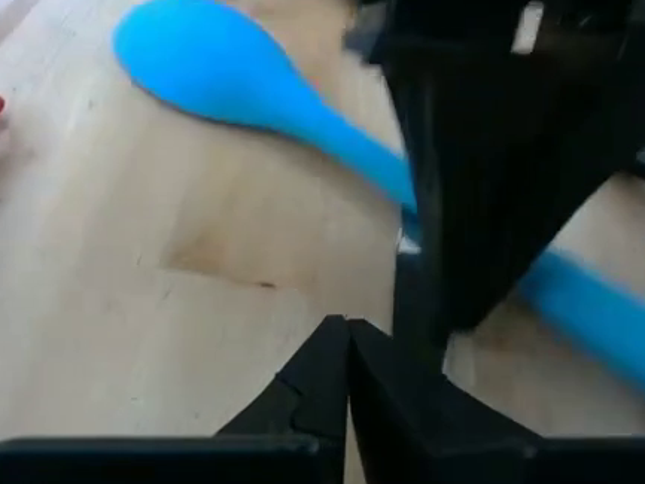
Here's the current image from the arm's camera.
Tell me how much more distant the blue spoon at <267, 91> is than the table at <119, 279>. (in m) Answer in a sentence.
The range offset of the blue spoon at <267, 91> beyond the table at <119, 279> is 0.031 metres.

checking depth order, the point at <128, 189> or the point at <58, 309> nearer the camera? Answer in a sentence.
Looking at the point at <128, 189> and the point at <58, 309>, what sits nearer the lens is the point at <58, 309>.

